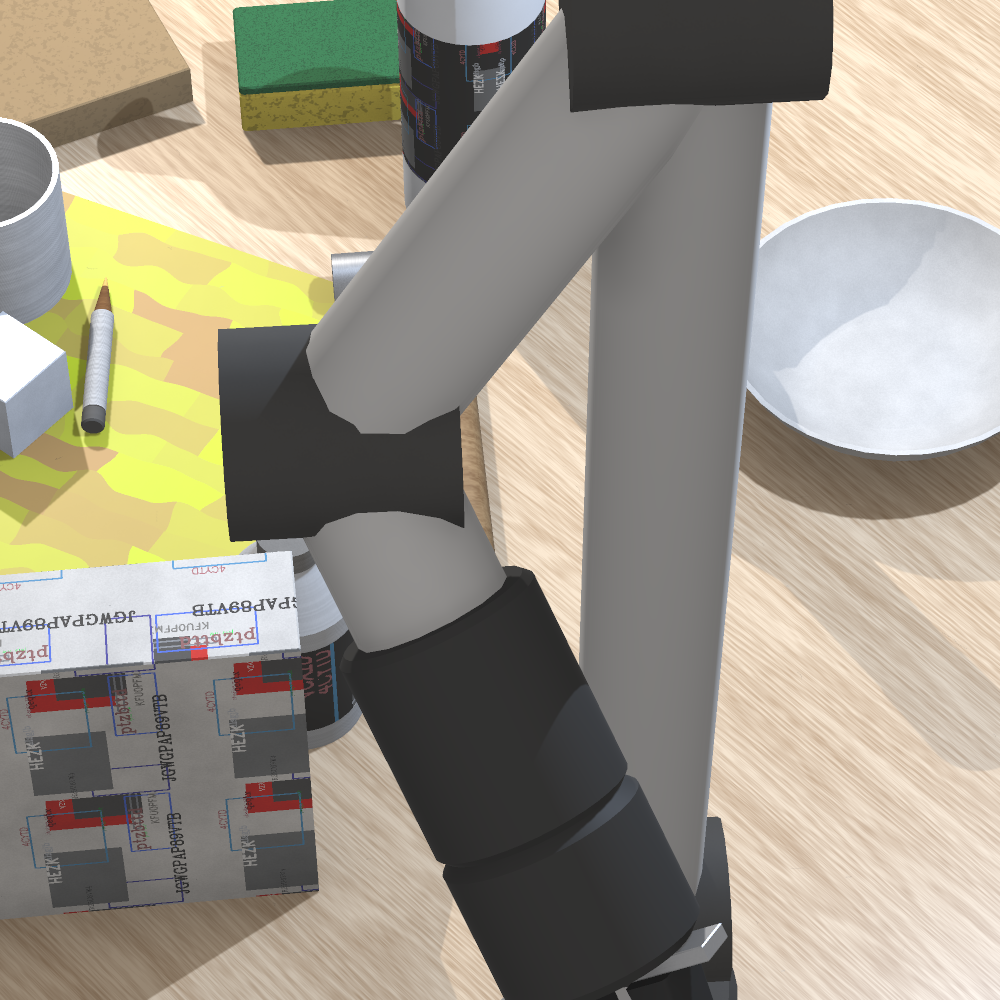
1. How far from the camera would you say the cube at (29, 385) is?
6.9 feet
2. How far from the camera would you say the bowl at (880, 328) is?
7.2 feet
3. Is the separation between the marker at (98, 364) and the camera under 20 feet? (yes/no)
yes
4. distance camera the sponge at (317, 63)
7.4 feet
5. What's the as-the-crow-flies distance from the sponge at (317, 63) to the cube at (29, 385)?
0.9 feet
